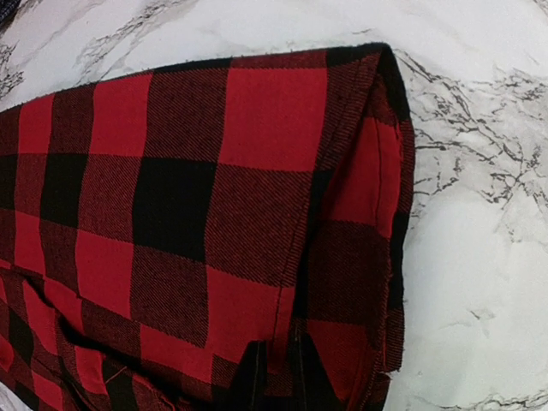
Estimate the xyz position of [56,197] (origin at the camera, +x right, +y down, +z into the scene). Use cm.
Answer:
(-11.8, -0.3, 13.6)

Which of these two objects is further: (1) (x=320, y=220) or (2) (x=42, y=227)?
(2) (x=42, y=227)

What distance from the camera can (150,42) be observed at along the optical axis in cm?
13.1

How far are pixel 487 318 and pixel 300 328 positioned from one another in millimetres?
82

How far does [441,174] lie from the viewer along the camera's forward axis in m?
0.100

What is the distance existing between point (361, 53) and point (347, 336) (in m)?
0.104

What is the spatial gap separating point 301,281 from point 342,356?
3.6 cm

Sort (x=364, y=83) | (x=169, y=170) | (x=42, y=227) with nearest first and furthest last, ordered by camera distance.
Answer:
(x=364, y=83)
(x=169, y=170)
(x=42, y=227)

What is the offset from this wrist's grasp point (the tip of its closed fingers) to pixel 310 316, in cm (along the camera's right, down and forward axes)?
(1.5, -0.9, 1.3)

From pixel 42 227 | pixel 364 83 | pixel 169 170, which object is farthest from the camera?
pixel 42 227

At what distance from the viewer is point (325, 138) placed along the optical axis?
96mm

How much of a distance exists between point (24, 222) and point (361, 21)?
0.721 ft

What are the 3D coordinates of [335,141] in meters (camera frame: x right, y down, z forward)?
(0.023, -0.021, 0.096)

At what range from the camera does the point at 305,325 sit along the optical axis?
0.350 ft

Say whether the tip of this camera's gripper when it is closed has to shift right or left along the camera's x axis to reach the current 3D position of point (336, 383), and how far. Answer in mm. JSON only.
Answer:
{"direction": "right", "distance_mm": 27}

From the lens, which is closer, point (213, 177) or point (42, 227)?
point (213, 177)

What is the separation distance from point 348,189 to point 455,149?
0.048 m

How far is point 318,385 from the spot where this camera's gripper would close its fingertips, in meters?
0.029

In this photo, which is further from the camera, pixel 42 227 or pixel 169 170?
pixel 42 227

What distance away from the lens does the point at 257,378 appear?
0.240ft

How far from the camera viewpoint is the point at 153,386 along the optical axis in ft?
0.357

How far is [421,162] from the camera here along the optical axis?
10.2 centimetres

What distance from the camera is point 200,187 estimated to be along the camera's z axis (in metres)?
0.112

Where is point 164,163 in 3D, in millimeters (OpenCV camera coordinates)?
(-43, -17, 118)

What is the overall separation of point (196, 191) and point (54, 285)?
116 mm

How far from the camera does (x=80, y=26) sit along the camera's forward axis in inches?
5.77

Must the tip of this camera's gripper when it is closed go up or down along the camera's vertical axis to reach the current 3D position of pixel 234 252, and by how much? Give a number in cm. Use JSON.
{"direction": "up", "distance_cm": 3.4}
